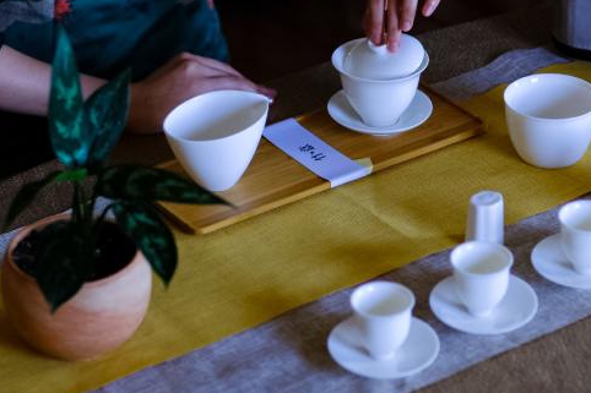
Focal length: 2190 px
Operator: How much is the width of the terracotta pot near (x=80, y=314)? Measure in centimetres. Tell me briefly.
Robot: The terracotta pot near (x=80, y=314): about 10 cm.
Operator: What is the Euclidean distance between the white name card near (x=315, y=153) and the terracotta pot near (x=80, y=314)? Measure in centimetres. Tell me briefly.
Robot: Just about 33 cm.
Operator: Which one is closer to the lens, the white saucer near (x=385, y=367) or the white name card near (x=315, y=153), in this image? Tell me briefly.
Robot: Closer: the white saucer
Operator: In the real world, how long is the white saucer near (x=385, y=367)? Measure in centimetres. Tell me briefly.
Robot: I'd put the white saucer near (x=385, y=367) at 8 cm.
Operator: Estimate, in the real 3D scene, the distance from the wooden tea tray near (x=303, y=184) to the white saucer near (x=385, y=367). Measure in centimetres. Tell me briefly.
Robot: That's roughly 26 cm.
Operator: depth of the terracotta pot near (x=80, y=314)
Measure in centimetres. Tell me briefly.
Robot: Maybe 158 cm.
